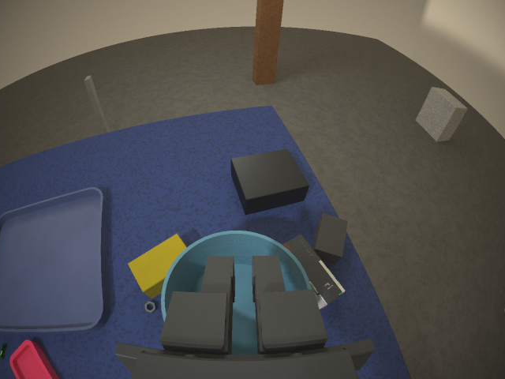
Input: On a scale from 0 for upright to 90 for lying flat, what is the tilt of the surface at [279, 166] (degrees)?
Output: 90
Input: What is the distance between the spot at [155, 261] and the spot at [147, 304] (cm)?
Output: 6
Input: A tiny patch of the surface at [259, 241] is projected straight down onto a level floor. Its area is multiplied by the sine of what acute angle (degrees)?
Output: 2
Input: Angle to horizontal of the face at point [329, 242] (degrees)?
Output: 0
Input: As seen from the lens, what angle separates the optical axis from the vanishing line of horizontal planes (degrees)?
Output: 51
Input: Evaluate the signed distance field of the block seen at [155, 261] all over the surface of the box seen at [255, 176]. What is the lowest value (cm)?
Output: 10
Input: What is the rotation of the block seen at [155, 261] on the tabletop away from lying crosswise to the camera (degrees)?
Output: 40
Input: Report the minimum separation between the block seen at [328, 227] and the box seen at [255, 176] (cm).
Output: 4
